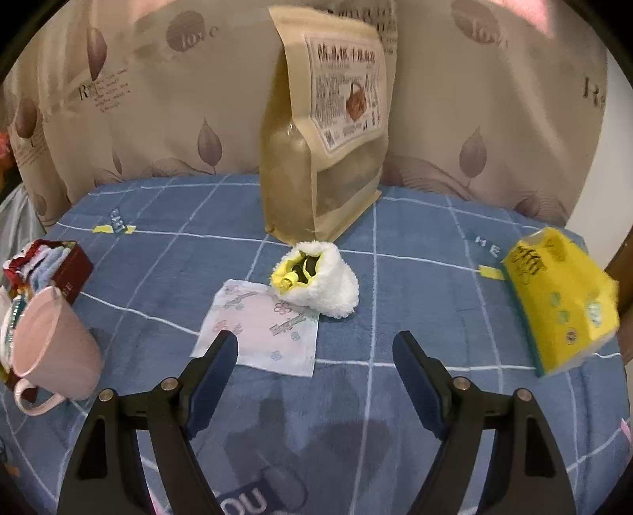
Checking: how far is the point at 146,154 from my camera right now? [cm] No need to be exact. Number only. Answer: 38
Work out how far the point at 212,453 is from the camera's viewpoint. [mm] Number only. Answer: 124
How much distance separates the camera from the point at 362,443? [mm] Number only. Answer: 134
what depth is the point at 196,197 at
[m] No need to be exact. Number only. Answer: 0.34
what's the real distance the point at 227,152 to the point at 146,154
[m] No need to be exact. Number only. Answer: 0.20
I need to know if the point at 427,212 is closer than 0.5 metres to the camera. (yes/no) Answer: Yes.
